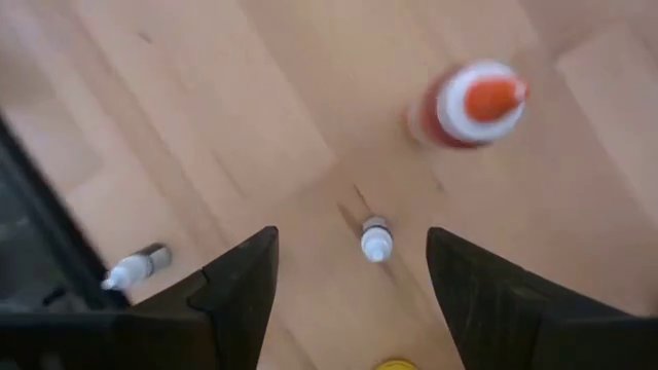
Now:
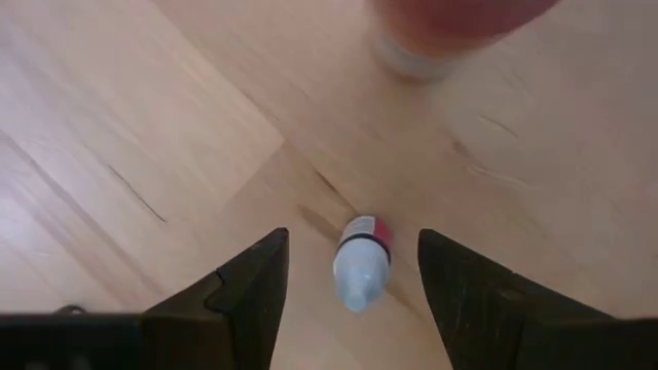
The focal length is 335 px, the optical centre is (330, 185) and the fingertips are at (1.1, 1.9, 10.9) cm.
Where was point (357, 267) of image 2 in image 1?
[376, 245]
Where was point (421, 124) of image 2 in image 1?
[420, 170]
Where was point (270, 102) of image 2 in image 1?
[332, 136]
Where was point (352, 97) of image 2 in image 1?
[383, 145]
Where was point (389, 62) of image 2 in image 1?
[410, 129]
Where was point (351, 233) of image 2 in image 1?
[371, 224]
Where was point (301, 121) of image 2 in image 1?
[349, 152]
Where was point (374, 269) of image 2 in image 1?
[386, 248]
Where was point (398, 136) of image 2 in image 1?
[406, 173]
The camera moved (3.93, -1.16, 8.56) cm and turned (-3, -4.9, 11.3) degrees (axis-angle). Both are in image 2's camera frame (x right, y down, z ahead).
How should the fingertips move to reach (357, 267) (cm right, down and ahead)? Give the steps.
Same point in image 1: (376, 245)
Lens distortion: small
Corrected for the turn = (376, 245) rotated by (3, 4.9, -11.3) degrees = (414, 215)
Shift in x = 414 - 357 = 57 px
Pixels from centre = 414 - 330 = 84 px
Depth = (focal length * move right - pixels from centre * move ahead) / shift = (335 * 3.93 - 84 * 8.56) / 57 = (1316.55 - 719.04) / 57 = 597.51 / 57 = 10.5 cm
Right of the camera = (x - centre x) * depth / focal length = (357 - 330) * 10.5 / 335 = 0.8 cm
Down from the camera = (y - centre y) * depth / focal length = (267 - 185) * 10.5 / 335 = 2.6 cm
From the fingertips = (right, down, depth) - fingertips = (0.8, 2.6, 10.5) - (1.1, 1.9, 10.9) = (-0.3, 0.7, -0.4) cm
Between the fingers? yes
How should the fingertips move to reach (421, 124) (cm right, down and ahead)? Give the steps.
Same point in image 1: (420, 170)
Lens distortion: small
Corrected for the turn = (420, 170) rotated by (3, 4.9, -11.3) degrees = (445, 131)
Shift in x = 445 - 421 = 24 px
Pixels from centre = 445 - 330 = 115 px
Depth = (focal length * move right - pixels from centre * move ahead) / shift = (335 * 3.93 - 115 * 8.56) / 24 = (1316.55 - 984.4) / 24 = 332.15 / 24 = 13.8 cm
Right of the camera = (x - centre x) * depth / focal length = (421 - 330) * 13.8 / 335 = 3.7 cm
Down from the camera = (y - centre y) * depth / focal length = (124 - 185) * 13.8 / 335 = -2.5 cm
From the fingertips = (right, down, depth) - fingertips = (3.7, -2.5, 13.8) - (1.1, 1.9, 10.9) = (2.6, -4.4, 2.9) cm
Between the fingers? no
